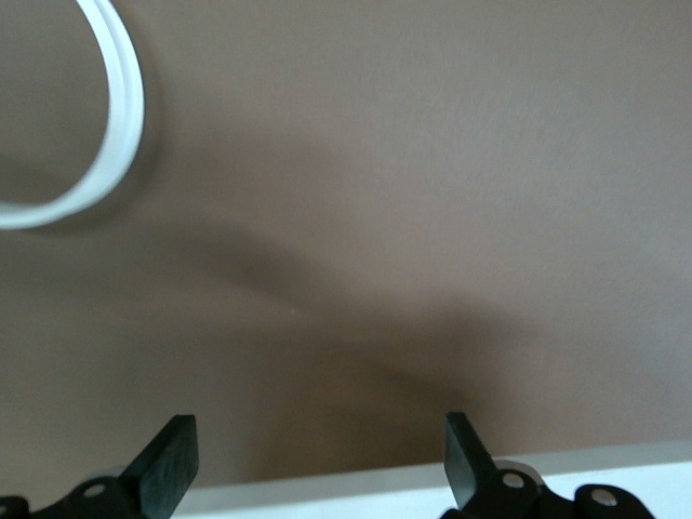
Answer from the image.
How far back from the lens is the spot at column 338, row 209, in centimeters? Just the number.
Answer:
26.7
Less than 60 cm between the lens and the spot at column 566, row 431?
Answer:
Yes.
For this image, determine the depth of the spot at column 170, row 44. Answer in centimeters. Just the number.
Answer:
23.1
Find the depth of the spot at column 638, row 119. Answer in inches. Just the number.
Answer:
10.2
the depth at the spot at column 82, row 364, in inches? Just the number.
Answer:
11.5
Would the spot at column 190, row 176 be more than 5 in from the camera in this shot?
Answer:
Yes.
